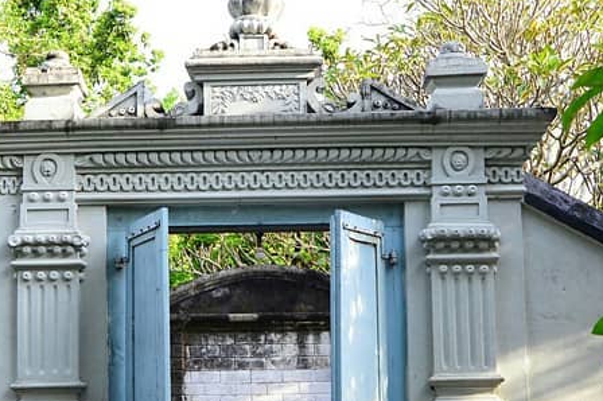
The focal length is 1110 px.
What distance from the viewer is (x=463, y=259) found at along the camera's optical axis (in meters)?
8.09

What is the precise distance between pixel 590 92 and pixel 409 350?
6.82 metres

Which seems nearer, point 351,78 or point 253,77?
point 253,77

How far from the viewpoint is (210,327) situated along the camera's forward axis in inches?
442

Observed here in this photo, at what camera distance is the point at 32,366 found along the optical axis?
25.8ft

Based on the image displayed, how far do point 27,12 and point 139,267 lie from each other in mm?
12345

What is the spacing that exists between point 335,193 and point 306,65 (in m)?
0.97

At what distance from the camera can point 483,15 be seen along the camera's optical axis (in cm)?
1752

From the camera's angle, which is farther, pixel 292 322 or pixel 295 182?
pixel 292 322

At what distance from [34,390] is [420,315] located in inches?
112

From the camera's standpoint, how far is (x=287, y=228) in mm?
8337

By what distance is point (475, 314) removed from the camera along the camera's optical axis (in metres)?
8.06

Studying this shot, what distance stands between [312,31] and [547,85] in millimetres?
4487

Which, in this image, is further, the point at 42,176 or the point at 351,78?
the point at 351,78

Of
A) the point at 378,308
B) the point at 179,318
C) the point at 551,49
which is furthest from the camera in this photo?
the point at 551,49

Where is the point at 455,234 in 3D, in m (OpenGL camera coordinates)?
(1.11, -0.25, -8.06)

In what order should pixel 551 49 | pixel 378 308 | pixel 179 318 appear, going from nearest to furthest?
1. pixel 378 308
2. pixel 179 318
3. pixel 551 49

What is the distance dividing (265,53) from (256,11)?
14.9 inches

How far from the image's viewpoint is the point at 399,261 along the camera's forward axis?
8.25 m

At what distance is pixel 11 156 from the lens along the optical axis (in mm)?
8235

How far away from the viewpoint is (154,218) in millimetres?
7853

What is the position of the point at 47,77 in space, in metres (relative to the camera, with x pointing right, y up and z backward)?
(-1.90, 0.92, -8.35)

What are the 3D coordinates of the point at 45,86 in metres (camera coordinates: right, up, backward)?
(-1.92, 0.85, -8.35)
